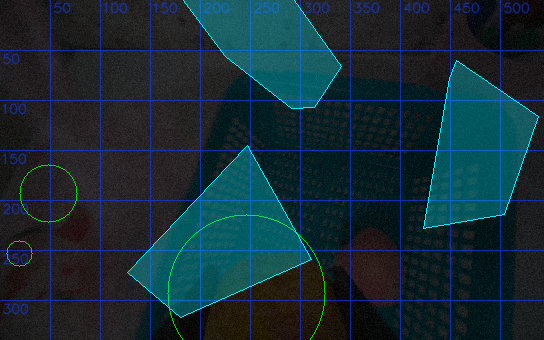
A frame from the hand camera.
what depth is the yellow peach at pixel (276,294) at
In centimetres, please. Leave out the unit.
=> 7.0
